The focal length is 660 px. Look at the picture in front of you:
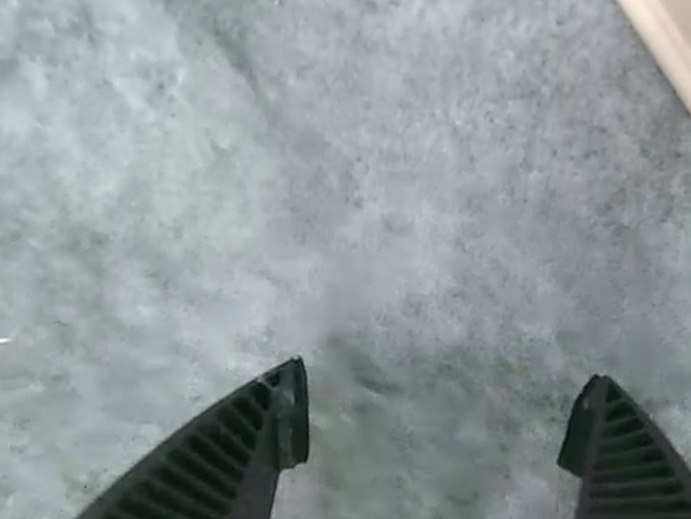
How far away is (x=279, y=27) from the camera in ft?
0.446

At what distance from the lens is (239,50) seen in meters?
0.135

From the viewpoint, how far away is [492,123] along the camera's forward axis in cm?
14.5

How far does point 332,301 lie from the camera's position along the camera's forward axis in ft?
0.457

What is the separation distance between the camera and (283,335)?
5.43 inches

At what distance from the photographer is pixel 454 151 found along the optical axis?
143 mm

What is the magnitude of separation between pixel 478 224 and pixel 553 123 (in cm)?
2.8

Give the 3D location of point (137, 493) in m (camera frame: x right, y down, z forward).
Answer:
(-0.028, 0.032, 0.090)

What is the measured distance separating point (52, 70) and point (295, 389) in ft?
0.250

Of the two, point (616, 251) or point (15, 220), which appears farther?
point (616, 251)

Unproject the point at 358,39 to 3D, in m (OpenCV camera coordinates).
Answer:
(0.003, -0.046, 0.139)

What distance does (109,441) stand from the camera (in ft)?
0.436

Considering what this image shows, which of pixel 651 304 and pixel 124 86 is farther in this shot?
pixel 651 304

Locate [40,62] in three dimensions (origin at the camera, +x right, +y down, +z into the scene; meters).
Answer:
(-0.058, -0.037, 0.128)

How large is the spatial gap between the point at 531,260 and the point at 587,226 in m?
0.015

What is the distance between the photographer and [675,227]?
0.153 m

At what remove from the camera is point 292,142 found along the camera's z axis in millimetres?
137

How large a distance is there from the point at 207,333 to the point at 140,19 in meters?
0.063

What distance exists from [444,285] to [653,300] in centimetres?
5.1

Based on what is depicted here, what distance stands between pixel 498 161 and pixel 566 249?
1.00 inches
